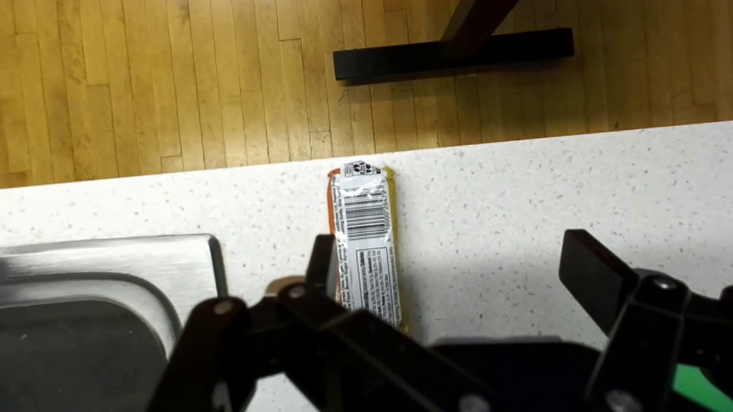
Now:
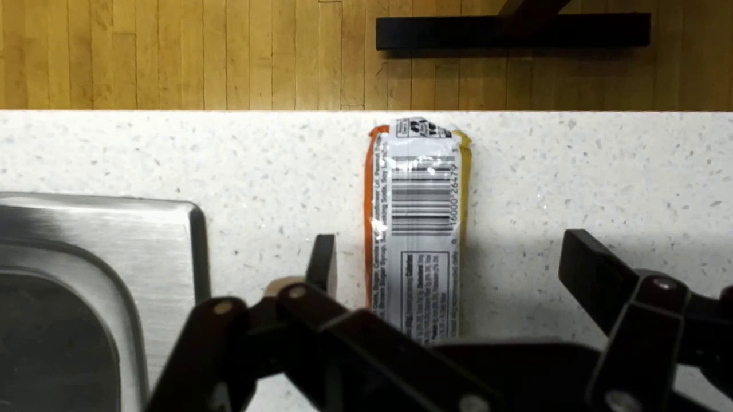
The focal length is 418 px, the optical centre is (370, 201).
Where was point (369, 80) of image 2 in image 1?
[332, 107]
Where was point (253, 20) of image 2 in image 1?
[220, 63]
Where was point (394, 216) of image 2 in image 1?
[349, 228]
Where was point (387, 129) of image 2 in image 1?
[339, 171]
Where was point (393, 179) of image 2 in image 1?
[345, 204]
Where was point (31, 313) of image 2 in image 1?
[97, 327]
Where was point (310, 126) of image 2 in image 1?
[287, 172]
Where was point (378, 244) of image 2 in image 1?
[340, 247]
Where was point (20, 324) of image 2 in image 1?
[89, 336]
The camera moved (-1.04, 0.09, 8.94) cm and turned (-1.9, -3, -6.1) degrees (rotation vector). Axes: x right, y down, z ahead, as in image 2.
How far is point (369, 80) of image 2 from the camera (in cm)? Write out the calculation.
In image 1: (332, 107)
Lens distortion: small
Corrected for the turn = (332, 107) rotated by (1.9, 3, 6.1) degrees = (365, 90)
Parallax in y = 90 - 80 = 10 px
Pixels from centre = 90 - 201 = -111 px
Depth = (focal length × move down - pixels from centre × move ahead) / parallax = (418 × 0.09 - (-111) × 8.94) / 10 = (37.62 - (-992.34)) / 10 = 1029.96 / 10 = 103.0 cm
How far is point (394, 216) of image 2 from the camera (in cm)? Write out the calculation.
In image 1: (349, 228)
Lens distortion: small
Corrected for the turn = (349, 228) rotated by (1.9, 3, 6.1) degrees = (369, 213)
Parallax in x = 369 - 394 = -25 px
Pixels from centre = 369 - 370 = -1 px
Depth = (focal length × move right - pixels from centre × move ahead) / parallax = (418 × (-1.04) - (-1) × 8.94) / (-25) = (-434.72 - (-8.94)) / (-25) = -425.78 / (-25) = 17.0 cm
